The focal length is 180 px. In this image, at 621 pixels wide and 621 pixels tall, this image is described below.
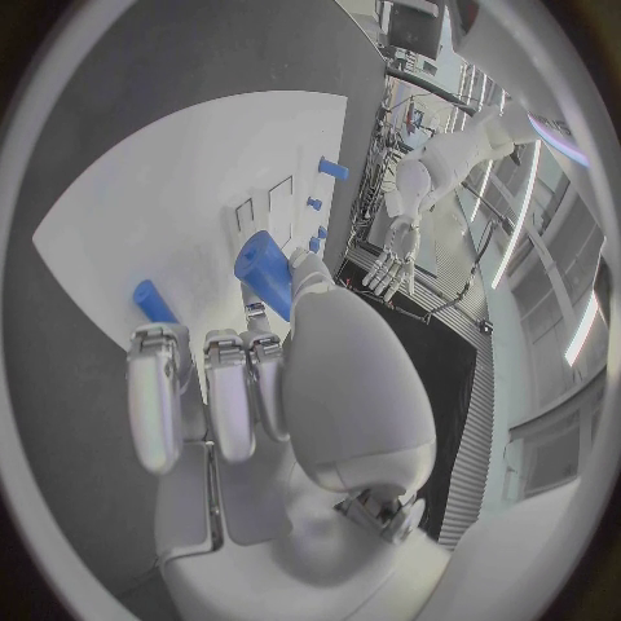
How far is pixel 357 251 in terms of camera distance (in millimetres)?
1202

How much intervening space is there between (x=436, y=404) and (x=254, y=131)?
144.4 centimetres

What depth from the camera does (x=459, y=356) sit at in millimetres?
1061

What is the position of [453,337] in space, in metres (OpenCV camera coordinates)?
(1.204, 0.177, 1.107)

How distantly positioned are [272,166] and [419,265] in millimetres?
750

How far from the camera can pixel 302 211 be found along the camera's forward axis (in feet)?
0.790

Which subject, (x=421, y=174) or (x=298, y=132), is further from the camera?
(x=421, y=174)

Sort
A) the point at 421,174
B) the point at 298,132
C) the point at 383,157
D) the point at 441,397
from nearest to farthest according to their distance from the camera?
the point at 298,132 < the point at 421,174 < the point at 383,157 < the point at 441,397

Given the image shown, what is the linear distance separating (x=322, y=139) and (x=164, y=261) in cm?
23.9

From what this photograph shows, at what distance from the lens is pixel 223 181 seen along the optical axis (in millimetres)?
109

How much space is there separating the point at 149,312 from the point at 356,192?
2.381 feet

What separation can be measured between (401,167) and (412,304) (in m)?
1.072

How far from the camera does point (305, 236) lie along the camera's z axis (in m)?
0.289

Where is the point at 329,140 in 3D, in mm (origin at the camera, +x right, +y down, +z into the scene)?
(39, -215, 226)

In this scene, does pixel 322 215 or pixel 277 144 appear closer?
pixel 277 144

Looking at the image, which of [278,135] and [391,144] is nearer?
[278,135]

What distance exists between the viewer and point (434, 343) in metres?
1.091

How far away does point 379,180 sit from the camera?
0.689 meters

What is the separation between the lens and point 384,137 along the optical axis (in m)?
0.567

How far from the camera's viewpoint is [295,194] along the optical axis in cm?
20.5

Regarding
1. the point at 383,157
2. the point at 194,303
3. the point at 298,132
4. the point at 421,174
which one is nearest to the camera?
the point at 194,303

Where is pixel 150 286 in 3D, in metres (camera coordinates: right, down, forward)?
(-0.092, -0.011, 0.080)

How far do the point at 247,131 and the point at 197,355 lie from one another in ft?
0.547
